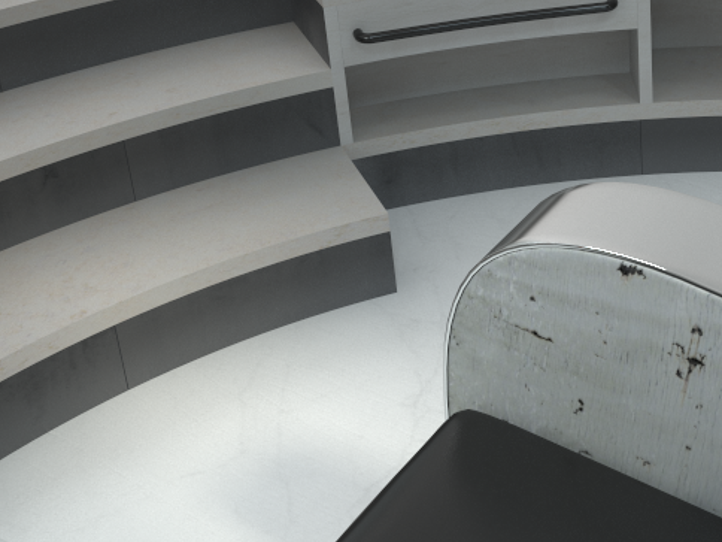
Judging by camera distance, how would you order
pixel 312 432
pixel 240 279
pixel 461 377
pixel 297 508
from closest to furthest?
pixel 461 377, pixel 297 508, pixel 312 432, pixel 240 279

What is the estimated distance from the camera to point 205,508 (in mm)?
2107

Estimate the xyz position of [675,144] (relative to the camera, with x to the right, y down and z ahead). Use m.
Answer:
(0.69, -0.28, 2.86)

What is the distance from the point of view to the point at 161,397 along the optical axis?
2.38m

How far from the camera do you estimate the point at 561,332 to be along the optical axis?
4.62 ft

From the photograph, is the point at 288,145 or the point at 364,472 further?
the point at 288,145

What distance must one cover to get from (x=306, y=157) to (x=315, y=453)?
78cm

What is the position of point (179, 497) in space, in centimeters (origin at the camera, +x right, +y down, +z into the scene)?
(-28, 35, 214)

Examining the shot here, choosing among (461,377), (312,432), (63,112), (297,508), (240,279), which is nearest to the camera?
(461,377)

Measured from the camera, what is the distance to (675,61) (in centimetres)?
300

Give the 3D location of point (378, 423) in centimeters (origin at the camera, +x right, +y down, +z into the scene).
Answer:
(3, 25, 224)

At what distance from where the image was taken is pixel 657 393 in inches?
54.1

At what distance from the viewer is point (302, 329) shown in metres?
2.52

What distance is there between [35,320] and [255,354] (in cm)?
40

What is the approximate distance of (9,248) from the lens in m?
2.56

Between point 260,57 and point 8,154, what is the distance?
0.59m

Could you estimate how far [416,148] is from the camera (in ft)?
9.34

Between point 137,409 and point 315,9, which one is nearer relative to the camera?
point 137,409

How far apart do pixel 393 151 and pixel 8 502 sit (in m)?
1.09

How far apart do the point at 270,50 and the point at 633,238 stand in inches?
65.1

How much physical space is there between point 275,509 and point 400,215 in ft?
3.10

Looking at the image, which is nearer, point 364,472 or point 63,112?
point 364,472

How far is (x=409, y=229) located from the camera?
281 cm
